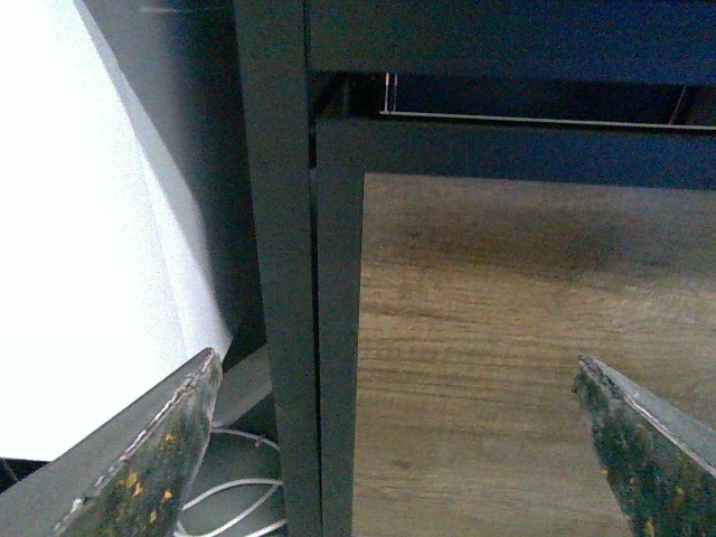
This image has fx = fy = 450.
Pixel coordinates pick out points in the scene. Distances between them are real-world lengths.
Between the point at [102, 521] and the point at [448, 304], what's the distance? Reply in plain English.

About 20.4 centimeters, straight-line.

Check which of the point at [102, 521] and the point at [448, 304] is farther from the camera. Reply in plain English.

The point at [448, 304] is the more distant one.

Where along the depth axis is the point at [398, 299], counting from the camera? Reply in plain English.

Somewhere near 24.6 centimeters.

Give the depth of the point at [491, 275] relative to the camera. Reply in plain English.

23.3 centimeters or so.

